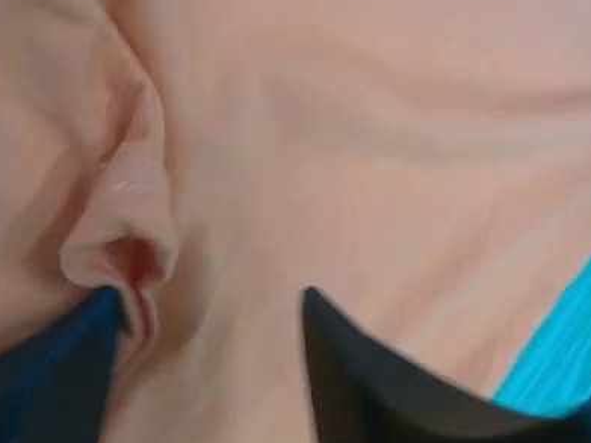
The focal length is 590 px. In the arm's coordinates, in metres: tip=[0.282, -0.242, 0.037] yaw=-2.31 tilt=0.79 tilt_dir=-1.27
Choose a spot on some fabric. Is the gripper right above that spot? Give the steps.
Fabric: at (207, 85)
Going straight down, the gripper lands at: (177, 268)
Gap right in the image ~ 0.011 m
Gap up in the image ~ 0.050 m
Image right, in the arm's axes = (cos(yaw), sin(yaw)) = (cos(-2.31), sin(-2.31)) = (-0.674, -0.739)
Image up, in the arm's axes = (-sin(yaw), cos(yaw)) = (0.739, -0.674)
Move = gap right * image right + gap up * image up = 0.011 * (-0.674, -0.739) + 0.050 * (0.739, -0.674) = (0.030, -0.042) m
Target = tip + move = (0.282, -0.242) + (0.030, -0.042) = (0.312, -0.284) m
Distance to move = sqrt(0.030**2 + (-0.042)**2) = 0.052 m
Lined up (within 0.02 m)? 0.052 >= 0.02, so no
